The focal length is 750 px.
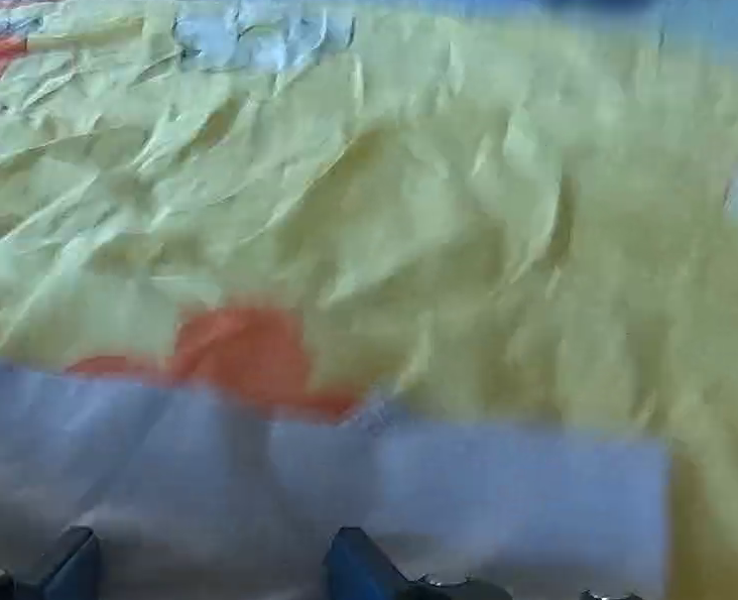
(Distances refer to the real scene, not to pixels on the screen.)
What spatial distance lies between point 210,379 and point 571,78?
26.4cm

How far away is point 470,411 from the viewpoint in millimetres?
193

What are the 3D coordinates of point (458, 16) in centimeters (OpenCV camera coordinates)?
(5.9, -17.1, 43.3)

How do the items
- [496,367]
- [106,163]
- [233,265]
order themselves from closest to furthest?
1. [496,367]
2. [233,265]
3. [106,163]

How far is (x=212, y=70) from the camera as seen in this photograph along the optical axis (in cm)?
36.5

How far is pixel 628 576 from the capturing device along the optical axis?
0.148 metres

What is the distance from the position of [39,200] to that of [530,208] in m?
0.185

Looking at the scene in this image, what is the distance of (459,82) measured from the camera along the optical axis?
35.8cm

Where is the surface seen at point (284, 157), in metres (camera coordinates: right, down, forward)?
(-0.032, -0.056, 0.293)

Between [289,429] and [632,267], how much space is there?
0.138 metres

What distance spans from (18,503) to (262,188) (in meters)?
0.157

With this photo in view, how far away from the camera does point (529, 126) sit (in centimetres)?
32.5

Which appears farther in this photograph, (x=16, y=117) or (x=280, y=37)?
(x=280, y=37)

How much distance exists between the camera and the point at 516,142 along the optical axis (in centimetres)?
31.1

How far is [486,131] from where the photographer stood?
0.319m

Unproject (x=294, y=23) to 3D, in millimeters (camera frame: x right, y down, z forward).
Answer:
(-38, -162, 419)

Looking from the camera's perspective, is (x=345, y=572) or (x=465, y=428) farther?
(x=465, y=428)

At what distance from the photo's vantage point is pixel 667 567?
0.159 meters

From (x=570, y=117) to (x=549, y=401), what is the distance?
18.1cm

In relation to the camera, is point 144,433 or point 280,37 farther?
point 280,37

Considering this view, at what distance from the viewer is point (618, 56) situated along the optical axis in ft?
1.299

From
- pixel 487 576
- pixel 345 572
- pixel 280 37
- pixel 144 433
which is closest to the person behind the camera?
pixel 345 572

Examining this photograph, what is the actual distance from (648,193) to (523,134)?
0.201ft
